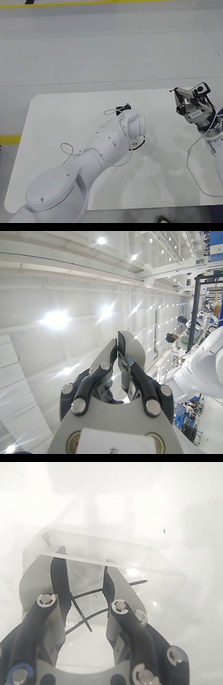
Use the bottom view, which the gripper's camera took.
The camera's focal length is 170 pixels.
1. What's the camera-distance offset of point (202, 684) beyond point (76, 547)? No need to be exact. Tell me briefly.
Point (202, 684) sits 0.13 metres further back.
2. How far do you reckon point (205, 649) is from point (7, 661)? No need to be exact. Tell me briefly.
Approximately 0.23 metres.
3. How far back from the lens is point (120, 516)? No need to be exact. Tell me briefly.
The camera is 0.12 metres from point (120, 516).
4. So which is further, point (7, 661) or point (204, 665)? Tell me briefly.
That's point (204, 665).
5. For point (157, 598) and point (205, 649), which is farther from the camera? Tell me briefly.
Point (205, 649), it's more distant.
